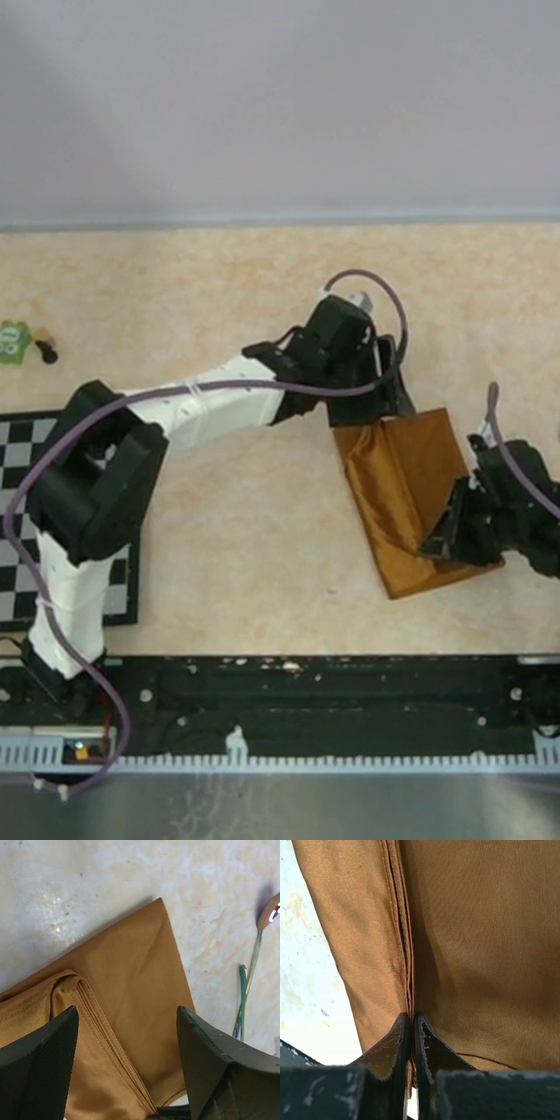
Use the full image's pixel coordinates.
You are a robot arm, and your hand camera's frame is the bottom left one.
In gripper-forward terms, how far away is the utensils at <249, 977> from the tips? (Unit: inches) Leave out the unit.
5.6

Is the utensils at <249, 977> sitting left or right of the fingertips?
right

